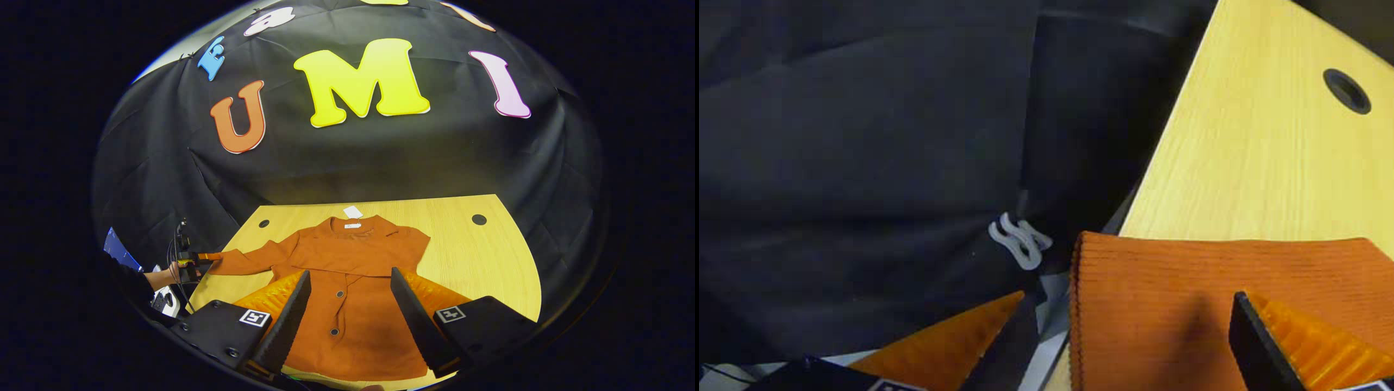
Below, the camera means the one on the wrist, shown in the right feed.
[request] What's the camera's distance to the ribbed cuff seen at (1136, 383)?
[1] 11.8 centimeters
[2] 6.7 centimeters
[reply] 1
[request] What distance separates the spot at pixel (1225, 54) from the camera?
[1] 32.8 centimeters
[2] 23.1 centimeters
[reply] 2
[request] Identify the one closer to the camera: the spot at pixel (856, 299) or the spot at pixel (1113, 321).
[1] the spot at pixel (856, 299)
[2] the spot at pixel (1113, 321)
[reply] 2
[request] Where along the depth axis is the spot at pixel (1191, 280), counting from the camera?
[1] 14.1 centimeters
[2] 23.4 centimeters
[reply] 1
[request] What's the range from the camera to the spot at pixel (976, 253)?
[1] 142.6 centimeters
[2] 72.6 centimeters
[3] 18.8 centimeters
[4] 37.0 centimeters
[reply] 2
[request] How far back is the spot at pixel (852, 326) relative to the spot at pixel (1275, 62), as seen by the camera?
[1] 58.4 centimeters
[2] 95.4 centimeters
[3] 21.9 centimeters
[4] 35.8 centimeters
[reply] 4
